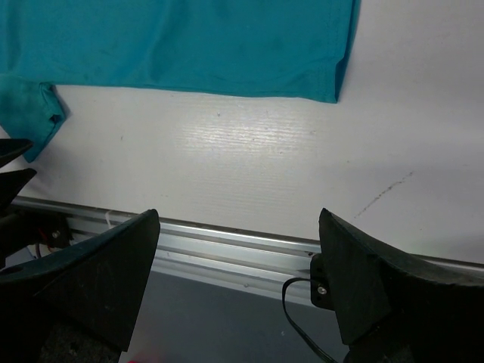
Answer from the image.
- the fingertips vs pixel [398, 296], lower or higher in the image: higher
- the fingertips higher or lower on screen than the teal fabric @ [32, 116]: lower
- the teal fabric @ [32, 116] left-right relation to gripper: left
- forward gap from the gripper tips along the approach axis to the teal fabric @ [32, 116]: 25.6 cm
